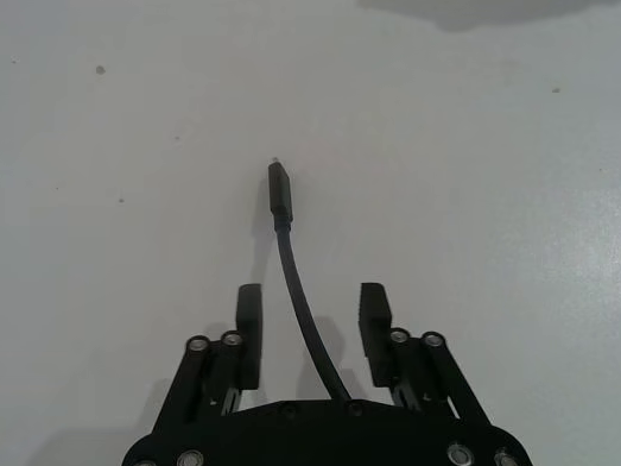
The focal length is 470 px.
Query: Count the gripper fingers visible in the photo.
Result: Two fingers
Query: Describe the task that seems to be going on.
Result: The robot may be about to plug in or position a black cable's connector, but no socket is in view.
Query: ok so the white worktop at [509, 197] and the surface at [412, 441], which one is further away from the camera in this shot
Result: The white worktop at [509, 197]
Query: What's the depth to the surface at [563, 319]?
Result: 20.9 centimeters
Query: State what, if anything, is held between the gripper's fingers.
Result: The gripper isn't holding anything between its open fingers.
Query: Estimate the distance from the camera to the surface at [92, 298].
Result: 22.6 centimeters
